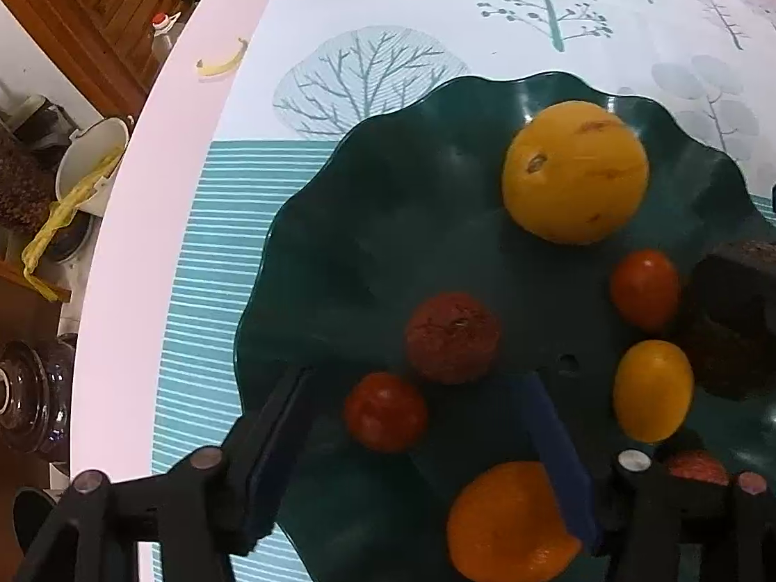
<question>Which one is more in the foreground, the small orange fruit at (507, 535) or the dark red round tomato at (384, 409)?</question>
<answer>small orange fruit</answer>
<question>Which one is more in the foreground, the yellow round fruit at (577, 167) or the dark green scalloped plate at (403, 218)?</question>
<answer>yellow round fruit</answer>
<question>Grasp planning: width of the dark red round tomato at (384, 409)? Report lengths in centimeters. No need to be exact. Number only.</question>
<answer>3</answer>
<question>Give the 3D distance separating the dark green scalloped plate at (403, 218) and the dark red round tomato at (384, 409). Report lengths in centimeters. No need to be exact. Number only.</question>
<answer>7</answer>
